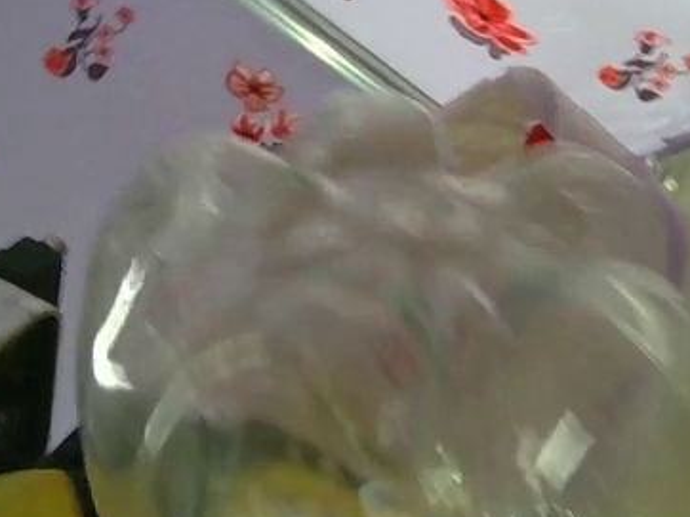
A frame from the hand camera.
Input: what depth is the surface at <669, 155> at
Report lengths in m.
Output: 0.744 metres.
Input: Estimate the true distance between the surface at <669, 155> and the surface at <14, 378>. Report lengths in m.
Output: About 0.752 metres, straight-line.
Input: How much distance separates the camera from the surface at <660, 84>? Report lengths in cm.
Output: Looks like 69.2 centimetres.
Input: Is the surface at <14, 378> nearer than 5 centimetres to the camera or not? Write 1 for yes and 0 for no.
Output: 0
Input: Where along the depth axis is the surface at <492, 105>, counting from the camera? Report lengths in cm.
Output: About 33.4 centimetres from the camera.
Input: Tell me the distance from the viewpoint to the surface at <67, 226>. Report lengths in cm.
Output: About 80.6 centimetres from the camera.
